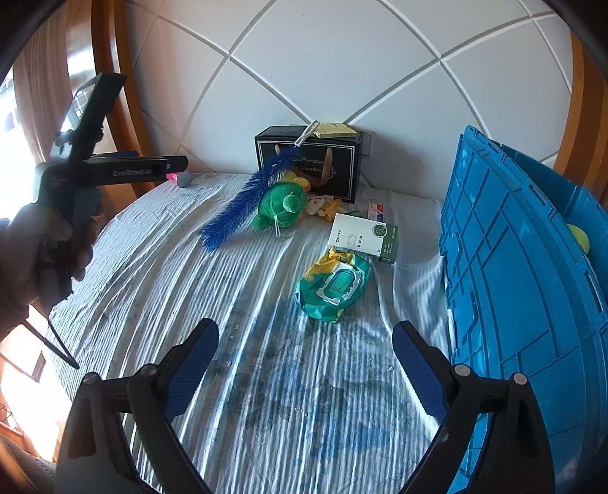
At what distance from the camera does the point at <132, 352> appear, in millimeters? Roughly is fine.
349 mm
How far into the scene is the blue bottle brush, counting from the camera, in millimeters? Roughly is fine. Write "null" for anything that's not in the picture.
535 mm
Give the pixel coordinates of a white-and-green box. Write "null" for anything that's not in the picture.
<361, 238>
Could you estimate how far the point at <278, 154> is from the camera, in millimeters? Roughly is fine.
523 mm
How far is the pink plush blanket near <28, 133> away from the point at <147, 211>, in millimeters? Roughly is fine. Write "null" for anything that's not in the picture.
null
